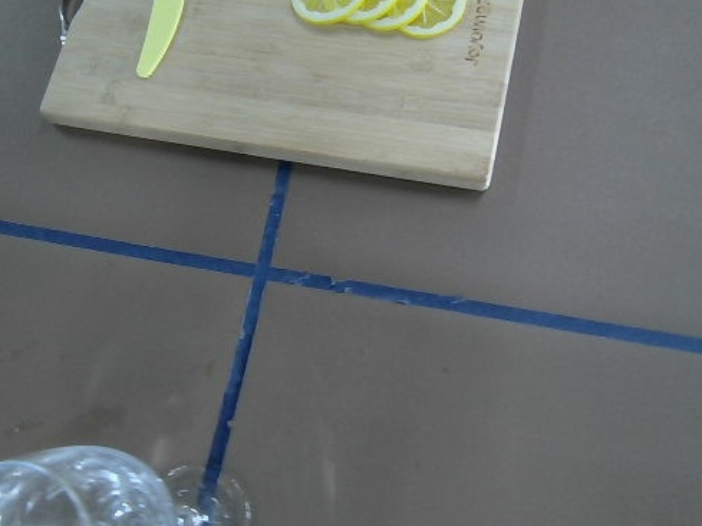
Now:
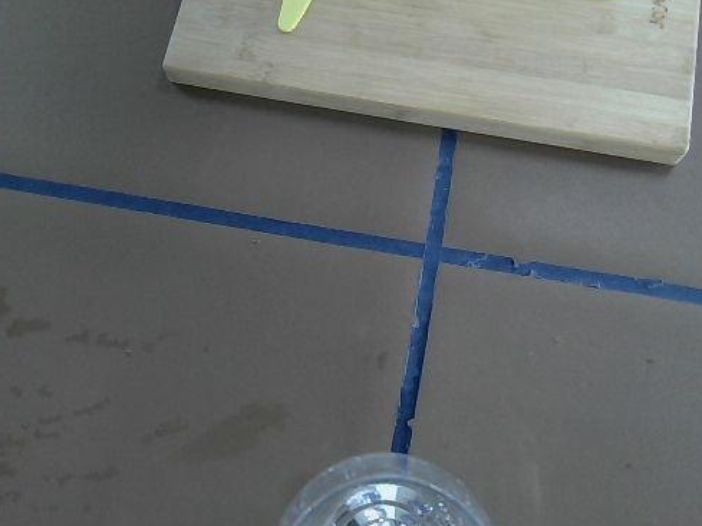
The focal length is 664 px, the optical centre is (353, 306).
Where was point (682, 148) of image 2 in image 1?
[483, 176]
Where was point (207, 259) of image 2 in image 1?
[69, 278]
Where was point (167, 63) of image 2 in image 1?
[43, 108]
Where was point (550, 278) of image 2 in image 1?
[363, 294]
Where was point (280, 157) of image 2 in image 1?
[138, 188]
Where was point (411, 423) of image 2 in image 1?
[230, 423]
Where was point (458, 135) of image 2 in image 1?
[293, 166]
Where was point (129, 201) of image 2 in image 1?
[10, 228]
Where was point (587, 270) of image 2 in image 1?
[397, 288]
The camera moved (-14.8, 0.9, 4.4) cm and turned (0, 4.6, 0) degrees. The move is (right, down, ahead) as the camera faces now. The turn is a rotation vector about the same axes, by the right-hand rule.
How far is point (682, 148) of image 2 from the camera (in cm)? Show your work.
Same point in image 1: (483, 176)
Lens distortion: small
With the camera's turn undone = (483, 176) rotated by (0, -4.6, 0) degrees = (428, 178)
Shift in x = 428 - 682 = -254 px
Pixels from centre = 428 - 353 = 75 px
Depth = (focal length * move right - pixels from centre * move ahead) / shift = (664 * (-14.8) - 75 * 4.4) / (-254) = (-9827.2 - 330) / (-254) = -10157.2 / (-254) = 40.0 cm
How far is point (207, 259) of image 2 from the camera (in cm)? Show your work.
Same point in image 1: (69, 278)
Lens distortion: small
With the camera's turn undone = (69, 278) rotated by (0, -4.6, 0) degrees = (4, 277)
Shift in x = 4 - 207 = -203 px
Pixels from centre = 4 - 353 = -349 px
Depth = (focal length * move right - pixels from centre * move ahead) / shift = (664 * (-14.8) - (-349) * 4.4) / (-203) = (-9827.2 - (-1535.6)) / (-203) = -8291.6 / (-203) = 40.8 cm
